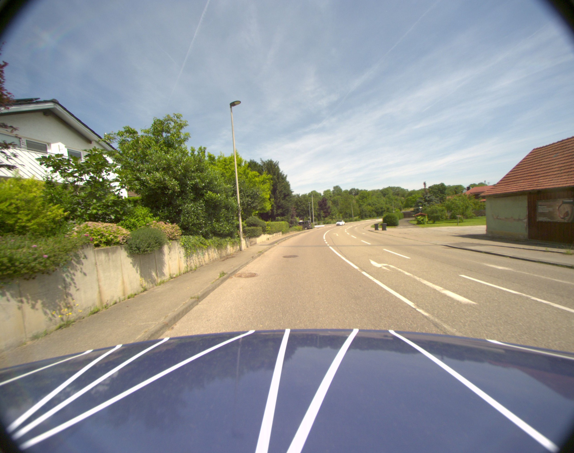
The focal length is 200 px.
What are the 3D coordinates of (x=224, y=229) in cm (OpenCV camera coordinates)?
(-297, 5, 942)

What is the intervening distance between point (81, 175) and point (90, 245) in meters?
1.92

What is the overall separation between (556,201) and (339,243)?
1396cm

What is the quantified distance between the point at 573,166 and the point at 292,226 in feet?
91.0

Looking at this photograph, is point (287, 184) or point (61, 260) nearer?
point (61, 260)

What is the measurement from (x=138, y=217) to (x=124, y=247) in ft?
5.82

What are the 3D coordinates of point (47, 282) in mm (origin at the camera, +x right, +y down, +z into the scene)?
(-3200, 712, 2683)

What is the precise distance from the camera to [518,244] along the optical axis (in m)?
14.9

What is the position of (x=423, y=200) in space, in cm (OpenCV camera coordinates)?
(3756, -776, 5571)

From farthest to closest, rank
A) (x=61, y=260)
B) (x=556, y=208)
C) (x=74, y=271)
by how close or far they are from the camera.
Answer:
(x=556, y=208) > (x=74, y=271) > (x=61, y=260)

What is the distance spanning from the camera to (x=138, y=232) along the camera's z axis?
216 inches

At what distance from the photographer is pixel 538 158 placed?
1711cm

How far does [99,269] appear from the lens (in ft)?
11.9

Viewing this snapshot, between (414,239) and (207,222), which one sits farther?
(414,239)

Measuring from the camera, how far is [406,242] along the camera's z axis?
1691 centimetres

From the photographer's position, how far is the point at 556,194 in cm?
1307

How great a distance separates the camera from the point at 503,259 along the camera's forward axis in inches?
336

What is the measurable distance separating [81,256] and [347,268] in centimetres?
742

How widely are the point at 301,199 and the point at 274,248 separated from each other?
65575 millimetres

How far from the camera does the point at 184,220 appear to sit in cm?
655

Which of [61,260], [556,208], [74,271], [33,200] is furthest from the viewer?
[556,208]

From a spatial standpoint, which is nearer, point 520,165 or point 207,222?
point 207,222

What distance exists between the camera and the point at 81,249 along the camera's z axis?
11.3 feet
